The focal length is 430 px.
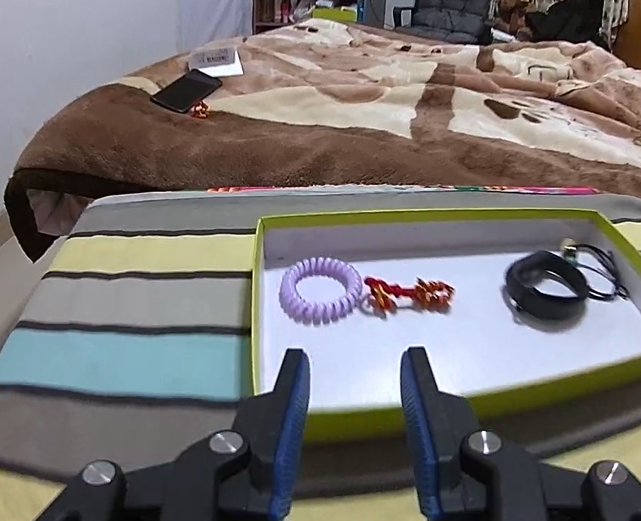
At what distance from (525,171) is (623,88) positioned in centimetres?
78.3

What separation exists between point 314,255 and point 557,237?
199 millimetres

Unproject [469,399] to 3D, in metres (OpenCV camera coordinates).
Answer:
(0.065, 0.063, 0.175)

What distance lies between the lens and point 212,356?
0.759 ft

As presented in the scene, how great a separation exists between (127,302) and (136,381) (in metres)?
0.07

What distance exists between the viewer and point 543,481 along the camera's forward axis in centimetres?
6.8

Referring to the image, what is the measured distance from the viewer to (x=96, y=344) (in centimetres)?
23.1

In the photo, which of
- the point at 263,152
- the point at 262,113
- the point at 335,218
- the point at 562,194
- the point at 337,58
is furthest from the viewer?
the point at 337,58

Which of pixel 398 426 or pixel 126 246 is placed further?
pixel 126 246

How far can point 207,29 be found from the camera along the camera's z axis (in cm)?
195.2

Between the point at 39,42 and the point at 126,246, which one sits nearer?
the point at 126,246

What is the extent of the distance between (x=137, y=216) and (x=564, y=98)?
3.426ft

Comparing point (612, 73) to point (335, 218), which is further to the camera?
point (612, 73)

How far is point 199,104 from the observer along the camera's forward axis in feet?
2.37

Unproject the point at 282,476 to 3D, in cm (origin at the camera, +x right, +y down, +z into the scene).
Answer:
(-0.8, 4.2, 7.7)

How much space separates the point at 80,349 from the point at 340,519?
0.18 m

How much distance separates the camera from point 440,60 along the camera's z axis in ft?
3.59

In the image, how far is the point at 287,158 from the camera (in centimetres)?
57.0

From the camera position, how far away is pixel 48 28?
1094mm

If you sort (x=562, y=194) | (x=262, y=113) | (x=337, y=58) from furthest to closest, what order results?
(x=337, y=58), (x=262, y=113), (x=562, y=194)

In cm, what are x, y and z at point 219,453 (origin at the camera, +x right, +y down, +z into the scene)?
(-2.0, 3.7, 7.6)

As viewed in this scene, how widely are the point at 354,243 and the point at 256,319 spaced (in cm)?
10.9

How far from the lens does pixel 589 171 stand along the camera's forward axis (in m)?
0.61
